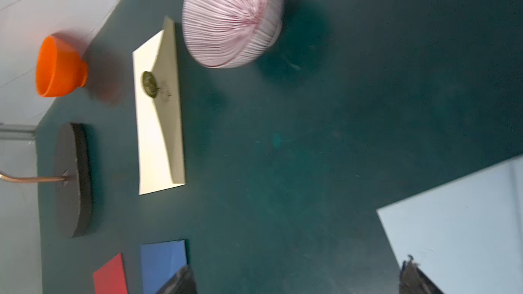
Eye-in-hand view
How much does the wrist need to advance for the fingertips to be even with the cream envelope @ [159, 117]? Around 0.227 m to go.
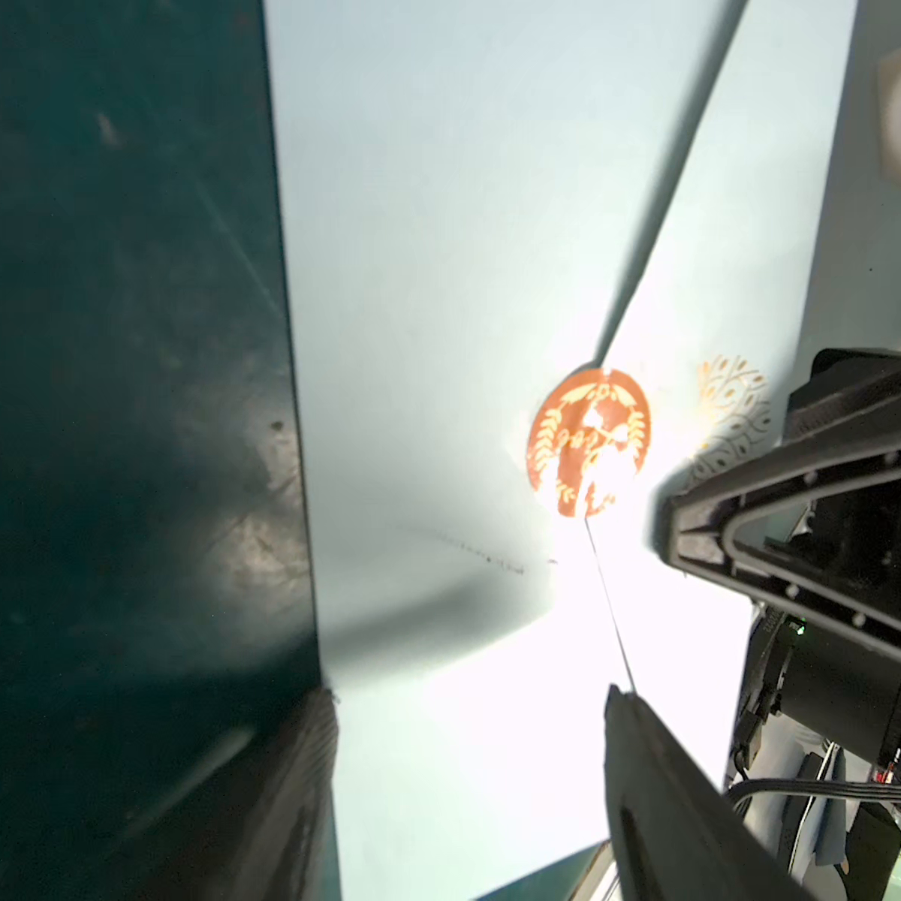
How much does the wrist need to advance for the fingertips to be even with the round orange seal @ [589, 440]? Around 0.042 m to go.
